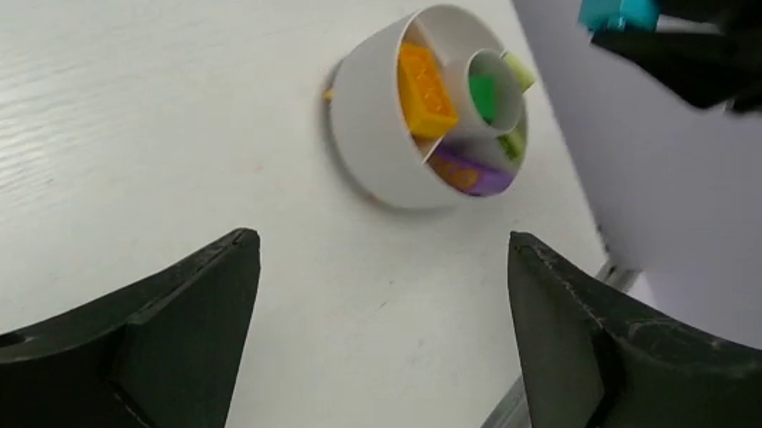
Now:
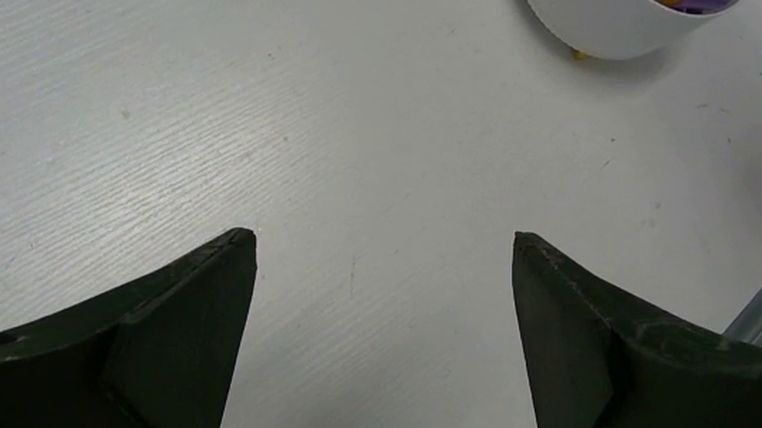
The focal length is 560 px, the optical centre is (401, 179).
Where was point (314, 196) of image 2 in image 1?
hidden
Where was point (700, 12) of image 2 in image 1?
[480, 195]
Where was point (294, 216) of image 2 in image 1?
hidden
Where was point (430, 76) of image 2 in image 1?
[230, 210]
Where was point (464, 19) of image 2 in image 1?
[273, 153]
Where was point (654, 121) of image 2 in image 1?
[429, 262]
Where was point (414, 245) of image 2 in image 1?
hidden
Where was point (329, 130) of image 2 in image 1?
[110, 266]
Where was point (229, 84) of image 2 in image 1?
out of view
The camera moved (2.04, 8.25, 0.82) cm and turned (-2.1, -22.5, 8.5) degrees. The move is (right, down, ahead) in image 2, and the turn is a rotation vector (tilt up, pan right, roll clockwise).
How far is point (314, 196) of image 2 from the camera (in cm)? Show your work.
In image 1: hidden, so can't triangulate
Depth by eye ~ 33.7 cm
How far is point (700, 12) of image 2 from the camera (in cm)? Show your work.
In image 1: (480, 195)
Lens distortion: small
With the camera's turn undone = (480, 195) rotated by (2.1, 22.5, -8.5) degrees = (731, 143)
Shift in y = 143 - 12 = 131 px
Pixels from centre = 143 - 179 = -36 px
Depth = (focal length * move down - pixels from centre * move ahead) / shift = (560 * 8.25 - (-36) * 0.82) / 131 = (4620 - (-29.52)) / 131 = 4649.52 / 131 = 35.5 cm
